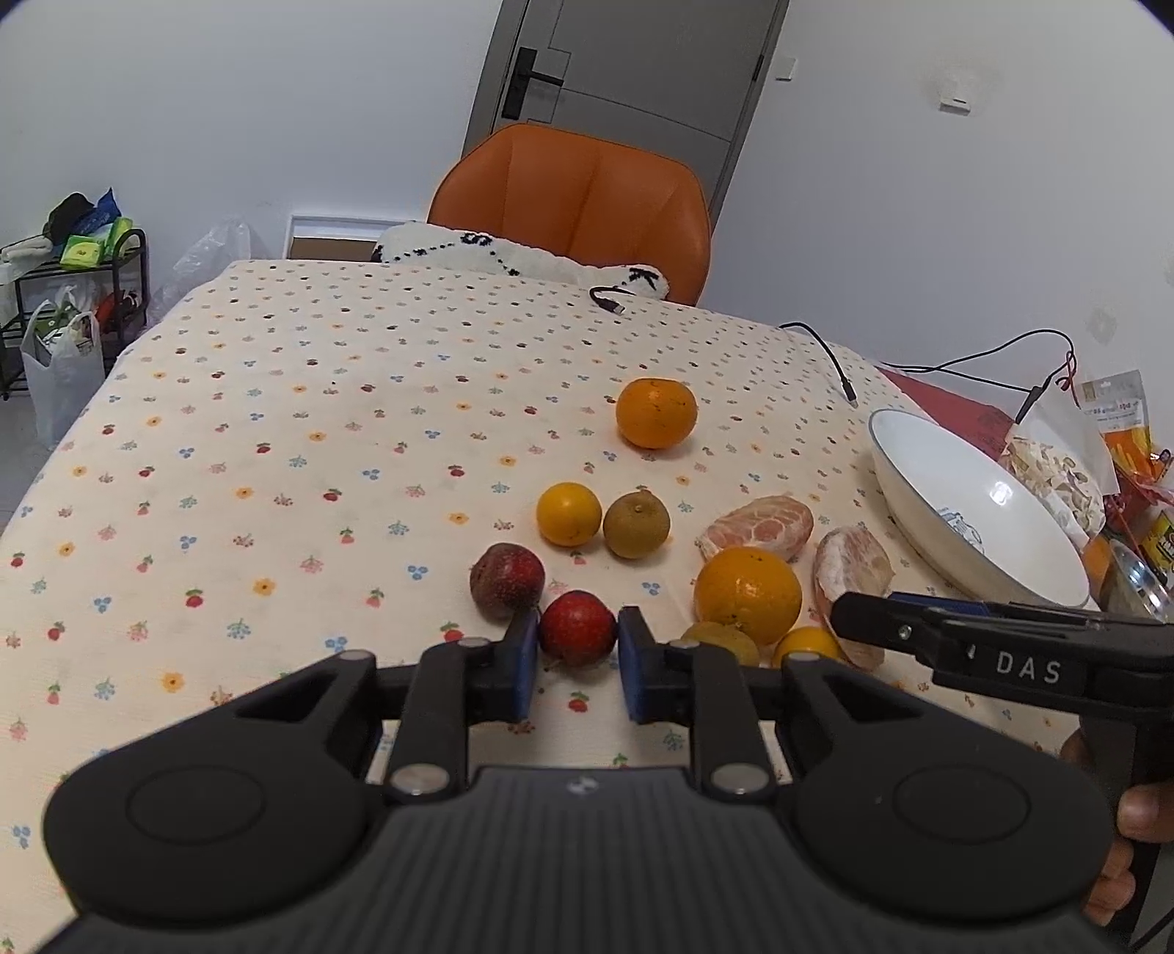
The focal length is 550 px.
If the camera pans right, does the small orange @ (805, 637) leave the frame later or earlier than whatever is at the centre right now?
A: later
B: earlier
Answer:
A
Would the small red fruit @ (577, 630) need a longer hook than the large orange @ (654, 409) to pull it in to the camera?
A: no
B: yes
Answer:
A
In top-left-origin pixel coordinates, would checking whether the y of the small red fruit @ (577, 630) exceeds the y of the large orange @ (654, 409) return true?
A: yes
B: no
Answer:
A
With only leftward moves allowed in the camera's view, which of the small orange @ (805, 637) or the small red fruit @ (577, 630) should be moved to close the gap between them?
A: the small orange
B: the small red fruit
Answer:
A
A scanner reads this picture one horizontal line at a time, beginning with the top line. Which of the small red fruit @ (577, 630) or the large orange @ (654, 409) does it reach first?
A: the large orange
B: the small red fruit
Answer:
A
